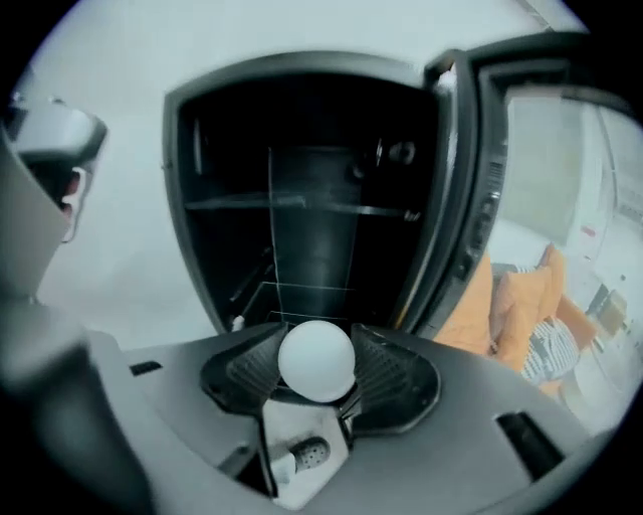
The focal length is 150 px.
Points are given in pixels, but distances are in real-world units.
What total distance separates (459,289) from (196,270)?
1.194ft

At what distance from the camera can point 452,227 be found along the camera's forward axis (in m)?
0.11

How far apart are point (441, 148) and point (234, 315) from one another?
452 mm

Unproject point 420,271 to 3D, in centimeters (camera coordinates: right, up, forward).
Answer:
(11.5, -2.3, 15.5)

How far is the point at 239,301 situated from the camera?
32.2cm

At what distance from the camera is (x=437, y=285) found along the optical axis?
135 millimetres

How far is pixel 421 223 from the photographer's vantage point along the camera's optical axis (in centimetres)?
15.5

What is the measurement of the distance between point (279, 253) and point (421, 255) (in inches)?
15.76

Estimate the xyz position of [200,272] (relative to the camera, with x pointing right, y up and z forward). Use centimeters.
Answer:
(-20.0, -3.6, 21.2)

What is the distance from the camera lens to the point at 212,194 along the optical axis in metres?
0.21

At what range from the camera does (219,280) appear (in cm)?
25.6

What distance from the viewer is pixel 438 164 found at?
0.12 meters

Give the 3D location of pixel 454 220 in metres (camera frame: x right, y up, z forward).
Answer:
(0.124, 0.028, 0.111)

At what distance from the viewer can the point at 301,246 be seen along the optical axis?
44.9 cm

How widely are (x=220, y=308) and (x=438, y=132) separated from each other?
0.43 meters

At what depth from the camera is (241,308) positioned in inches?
13.01
